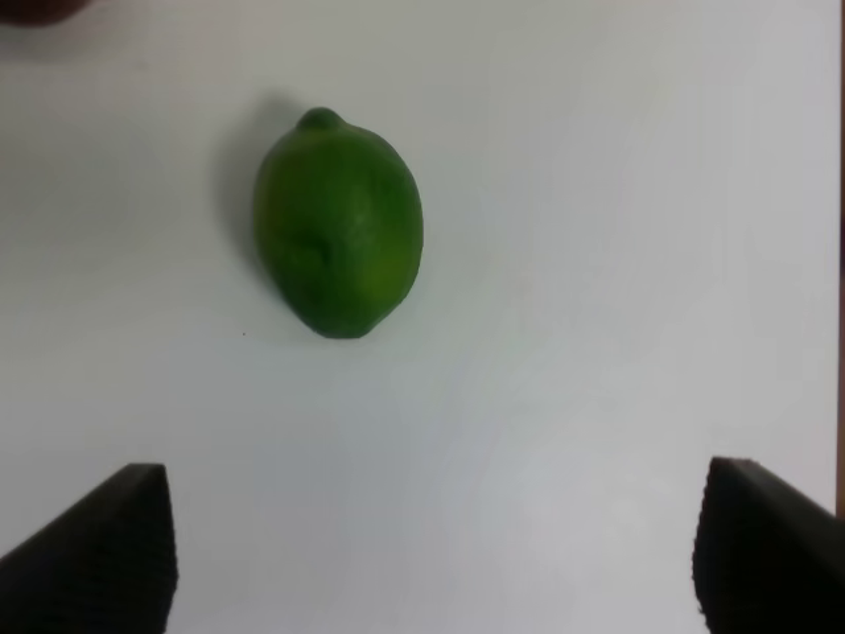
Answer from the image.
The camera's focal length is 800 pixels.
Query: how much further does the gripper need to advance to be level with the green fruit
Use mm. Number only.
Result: 181
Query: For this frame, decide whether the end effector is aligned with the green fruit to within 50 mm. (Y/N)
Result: Y
